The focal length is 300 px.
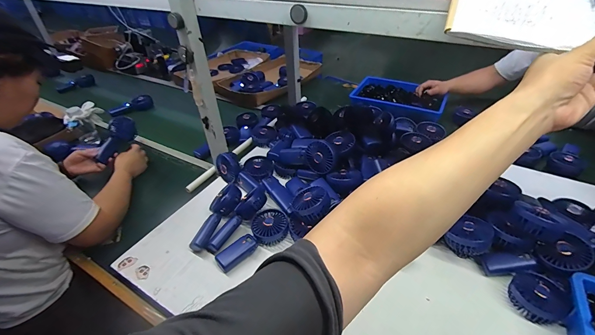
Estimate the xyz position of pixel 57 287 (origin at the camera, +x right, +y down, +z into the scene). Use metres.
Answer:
(-0.596, 0.297, 0.750)

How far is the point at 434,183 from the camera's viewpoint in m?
0.282

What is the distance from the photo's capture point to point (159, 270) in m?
0.676

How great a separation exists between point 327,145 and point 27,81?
70.0 cm

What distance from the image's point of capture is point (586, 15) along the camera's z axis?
34.5cm

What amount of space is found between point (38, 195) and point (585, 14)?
944 millimetres

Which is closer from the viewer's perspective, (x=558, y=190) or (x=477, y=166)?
(x=477, y=166)

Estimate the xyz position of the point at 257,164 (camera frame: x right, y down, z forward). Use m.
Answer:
(-0.119, -0.010, 0.887)

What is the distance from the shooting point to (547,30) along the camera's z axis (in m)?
0.355

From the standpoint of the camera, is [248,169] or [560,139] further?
[560,139]

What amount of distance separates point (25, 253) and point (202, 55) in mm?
599

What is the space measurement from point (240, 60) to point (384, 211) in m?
2.050

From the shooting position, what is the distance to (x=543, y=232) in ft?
1.797

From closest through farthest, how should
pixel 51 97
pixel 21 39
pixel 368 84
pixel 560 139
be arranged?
pixel 21 39 → pixel 560 139 → pixel 368 84 → pixel 51 97

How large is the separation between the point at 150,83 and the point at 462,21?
6.523ft

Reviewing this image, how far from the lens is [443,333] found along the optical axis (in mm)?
544

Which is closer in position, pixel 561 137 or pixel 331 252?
pixel 331 252

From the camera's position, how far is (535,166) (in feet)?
3.199

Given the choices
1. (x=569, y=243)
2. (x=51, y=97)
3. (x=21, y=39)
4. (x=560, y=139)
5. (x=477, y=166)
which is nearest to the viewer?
(x=477, y=166)

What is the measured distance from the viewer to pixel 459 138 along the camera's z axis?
0.312 metres

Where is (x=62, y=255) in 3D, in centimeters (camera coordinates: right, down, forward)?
(-58.4, 21.8, 74.8)

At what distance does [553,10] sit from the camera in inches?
14.22

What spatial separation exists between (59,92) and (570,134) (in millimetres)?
2603
